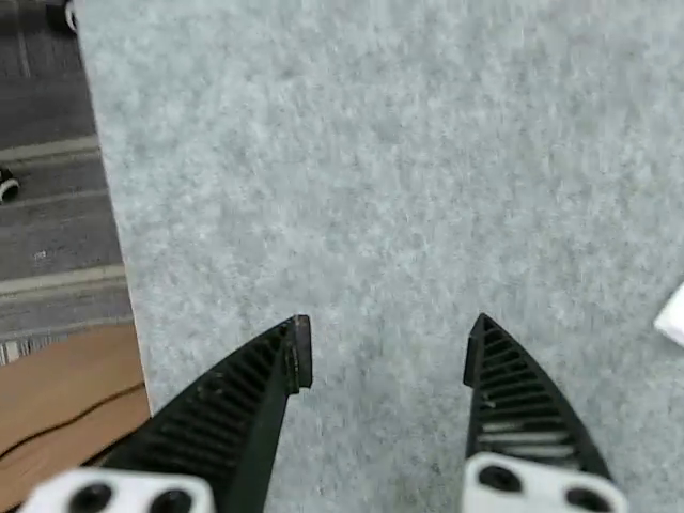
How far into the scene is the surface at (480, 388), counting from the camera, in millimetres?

The surface at (480, 388) is at a depth of 100 mm.

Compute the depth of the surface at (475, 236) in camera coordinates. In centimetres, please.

The camera is separated from the surface at (475, 236) by 17.9 cm.

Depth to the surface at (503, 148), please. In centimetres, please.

The camera is separated from the surface at (503, 148) by 17.6 cm.

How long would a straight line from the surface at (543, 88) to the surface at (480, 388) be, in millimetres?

The surface at (543, 88) and the surface at (480, 388) are 122 mm apart.

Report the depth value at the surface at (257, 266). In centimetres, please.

The surface at (257, 266) appears at a camera distance of 18.4 cm.

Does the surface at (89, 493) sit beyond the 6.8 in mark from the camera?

No.

